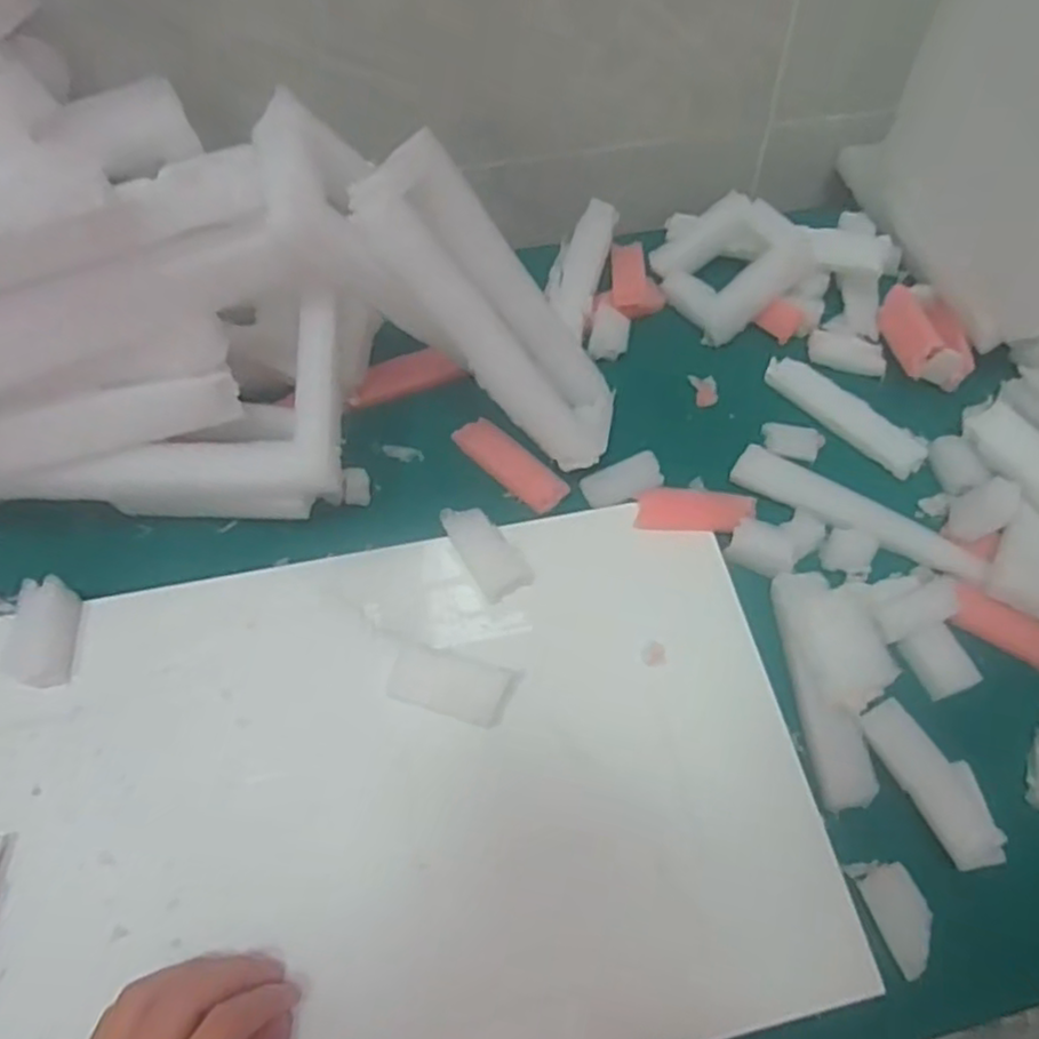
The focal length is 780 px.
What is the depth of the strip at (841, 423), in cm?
55.8
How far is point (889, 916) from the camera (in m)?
0.391
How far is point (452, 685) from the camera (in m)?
0.438
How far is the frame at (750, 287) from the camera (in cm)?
60.5
